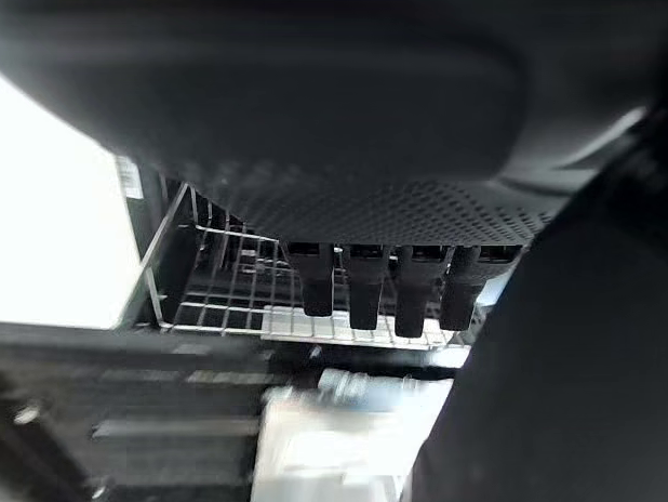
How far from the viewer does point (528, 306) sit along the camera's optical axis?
6.8 cm

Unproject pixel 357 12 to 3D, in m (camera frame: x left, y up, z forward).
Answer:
(-0.003, 0.031, 0.043)

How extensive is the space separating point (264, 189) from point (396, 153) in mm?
29

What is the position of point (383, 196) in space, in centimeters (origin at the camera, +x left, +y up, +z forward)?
(-1.1, 1.2, 7.4)

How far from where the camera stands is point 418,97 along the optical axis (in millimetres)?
51

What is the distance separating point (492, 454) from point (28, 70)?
105 millimetres

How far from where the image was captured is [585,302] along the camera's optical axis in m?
0.058

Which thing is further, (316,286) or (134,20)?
(316,286)

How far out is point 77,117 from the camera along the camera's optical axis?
0.176ft

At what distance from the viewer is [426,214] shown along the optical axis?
78 mm

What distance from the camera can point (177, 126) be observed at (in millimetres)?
55

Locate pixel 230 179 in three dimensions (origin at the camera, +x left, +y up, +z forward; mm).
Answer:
(20, 14, 67)

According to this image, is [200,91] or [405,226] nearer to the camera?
[200,91]

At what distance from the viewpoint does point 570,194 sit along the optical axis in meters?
0.066

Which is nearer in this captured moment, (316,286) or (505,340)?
(505,340)

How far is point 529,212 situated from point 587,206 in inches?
0.48

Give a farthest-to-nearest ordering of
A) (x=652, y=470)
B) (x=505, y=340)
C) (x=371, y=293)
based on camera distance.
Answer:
(x=371, y=293) → (x=505, y=340) → (x=652, y=470)

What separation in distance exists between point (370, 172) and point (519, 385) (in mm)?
53

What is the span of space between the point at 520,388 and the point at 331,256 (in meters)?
0.079

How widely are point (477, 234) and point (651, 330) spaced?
4.1 cm

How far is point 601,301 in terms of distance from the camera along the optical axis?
2.17 inches

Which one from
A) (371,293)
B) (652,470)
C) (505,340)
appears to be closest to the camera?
(652,470)

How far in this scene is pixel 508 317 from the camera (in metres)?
0.072
